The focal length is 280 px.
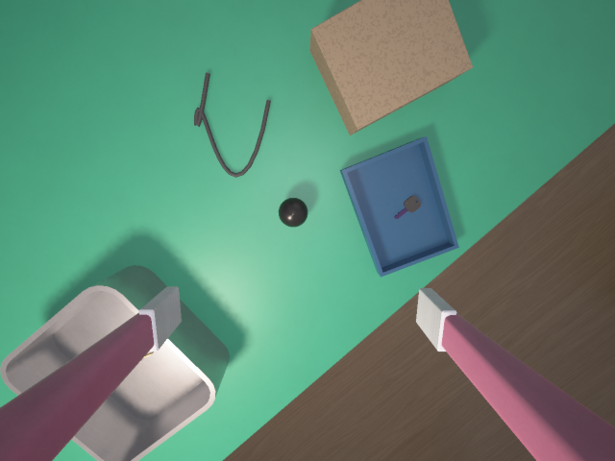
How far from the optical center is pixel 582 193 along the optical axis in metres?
1.341

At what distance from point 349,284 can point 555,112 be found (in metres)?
0.366

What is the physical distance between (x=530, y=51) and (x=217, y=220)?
0.470 metres

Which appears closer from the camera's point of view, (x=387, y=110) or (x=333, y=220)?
(x=387, y=110)

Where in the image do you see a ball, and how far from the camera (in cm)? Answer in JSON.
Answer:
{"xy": [293, 212], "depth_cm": 36.0}

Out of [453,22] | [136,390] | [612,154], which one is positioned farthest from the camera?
[612,154]

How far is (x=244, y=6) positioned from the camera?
346 millimetres

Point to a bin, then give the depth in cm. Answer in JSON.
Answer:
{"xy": [148, 387], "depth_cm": 44.8}

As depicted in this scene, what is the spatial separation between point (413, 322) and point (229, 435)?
1.204 metres

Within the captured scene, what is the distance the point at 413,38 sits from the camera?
12.10 inches

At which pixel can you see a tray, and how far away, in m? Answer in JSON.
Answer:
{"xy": [388, 198], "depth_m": 0.396}

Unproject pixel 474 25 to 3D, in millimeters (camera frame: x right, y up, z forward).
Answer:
(211, 259, 356)

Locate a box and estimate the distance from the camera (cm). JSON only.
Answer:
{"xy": [386, 56], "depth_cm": 31.0}

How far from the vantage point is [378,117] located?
32.3cm

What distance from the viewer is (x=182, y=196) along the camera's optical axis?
15.41 inches

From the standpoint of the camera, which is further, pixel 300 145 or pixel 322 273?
pixel 322 273

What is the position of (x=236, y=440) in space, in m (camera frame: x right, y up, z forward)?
(-0.119, -0.355, 0.476)

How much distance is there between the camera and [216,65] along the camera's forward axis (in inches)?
14.14

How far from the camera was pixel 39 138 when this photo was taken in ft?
1.220

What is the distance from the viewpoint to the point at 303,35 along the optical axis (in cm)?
35.4

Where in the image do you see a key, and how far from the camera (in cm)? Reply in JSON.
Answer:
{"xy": [409, 206], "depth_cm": 39.5}

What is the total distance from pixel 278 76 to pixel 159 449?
0.618m
